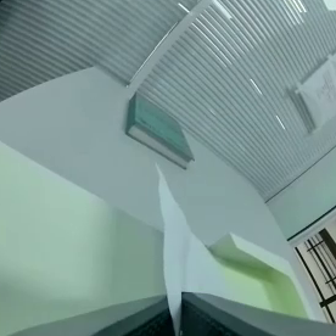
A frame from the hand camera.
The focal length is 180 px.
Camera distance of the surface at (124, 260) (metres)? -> 0.153 m
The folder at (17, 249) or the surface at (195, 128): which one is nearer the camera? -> The folder at (17, 249)
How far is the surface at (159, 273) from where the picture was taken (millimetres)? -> 164 mm
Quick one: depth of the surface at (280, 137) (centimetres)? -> 88.4 cm
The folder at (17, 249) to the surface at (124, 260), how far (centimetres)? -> 8.9 cm
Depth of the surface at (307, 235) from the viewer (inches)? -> 58.4 in
